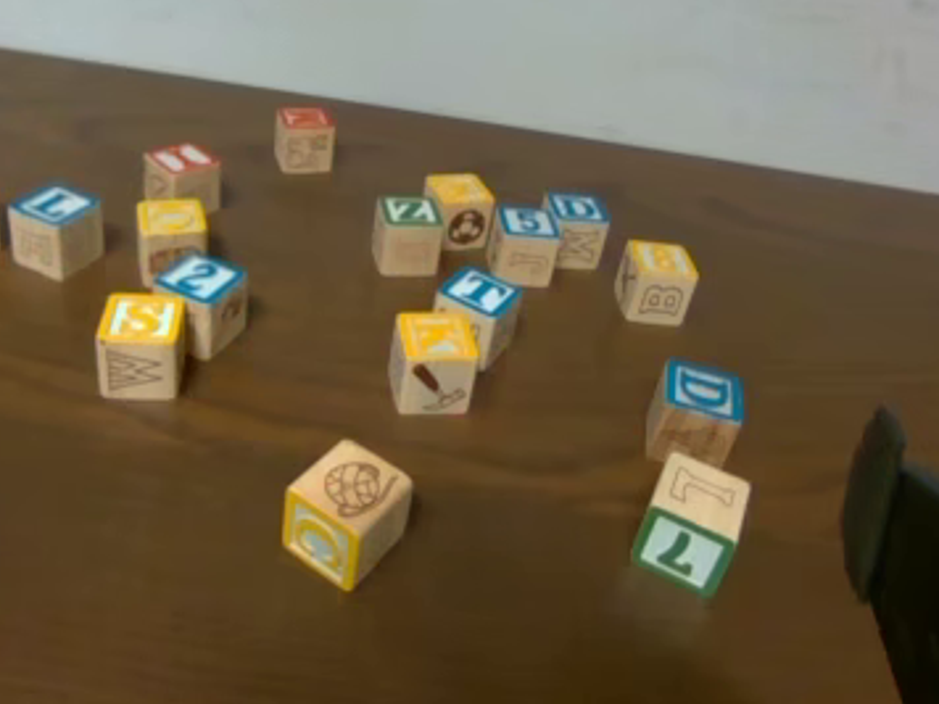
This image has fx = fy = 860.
> I'm about to grab the skewed yellow cube located at <349, 494>. How wide is it?
(A) 6.0 centimeters
(B) 3.7 centimeters
(B) 3.7 centimeters
> the depth at the skewed yellow cube located at <349, 494>?
(A) 27.1 centimeters
(B) 51.9 centimeters
(C) 14.1 centimeters
(D) 7.4 centimeters
(A) 27.1 centimeters
